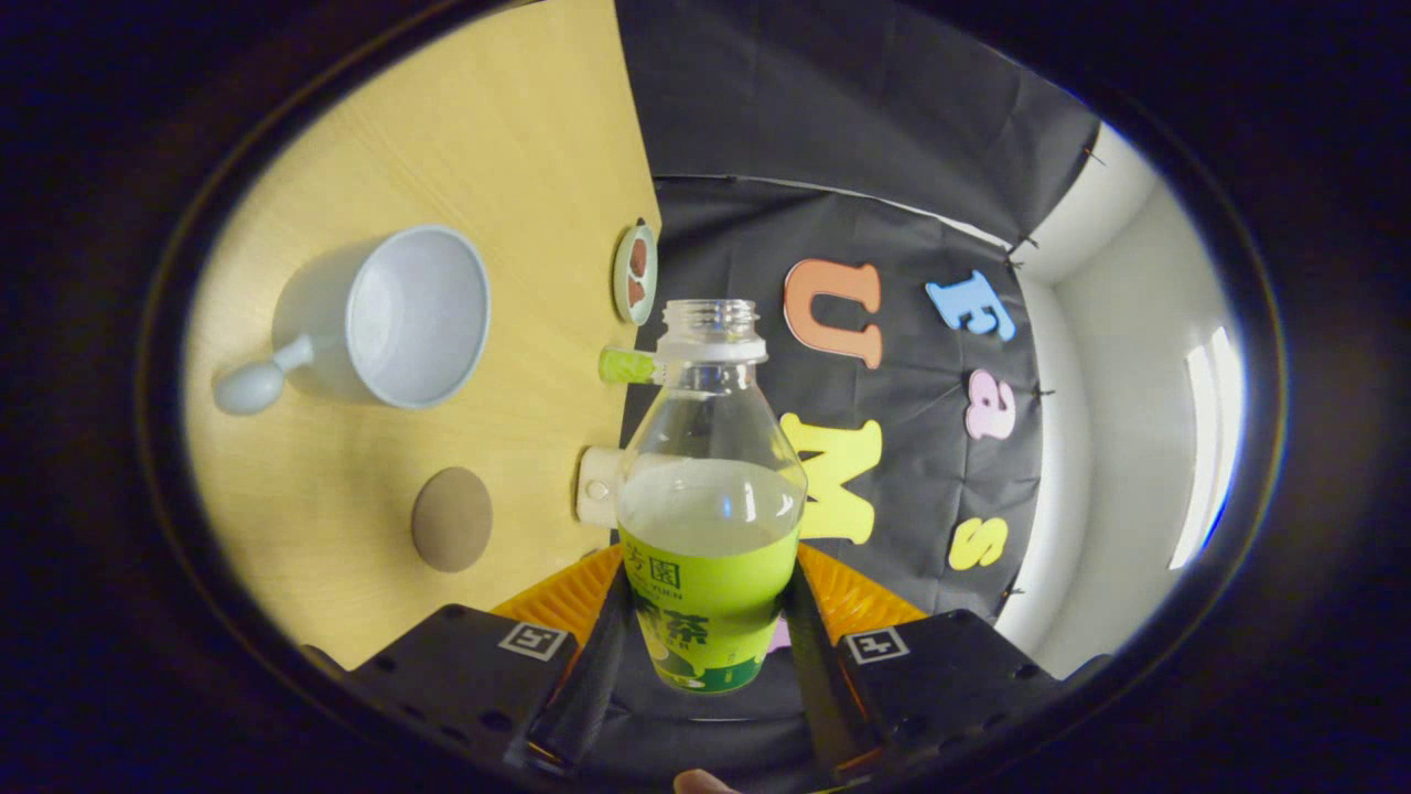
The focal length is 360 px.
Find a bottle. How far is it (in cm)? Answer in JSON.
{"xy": [712, 486], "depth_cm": 9.8}
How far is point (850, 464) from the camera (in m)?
0.753
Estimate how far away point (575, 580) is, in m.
0.104
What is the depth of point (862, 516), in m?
0.733
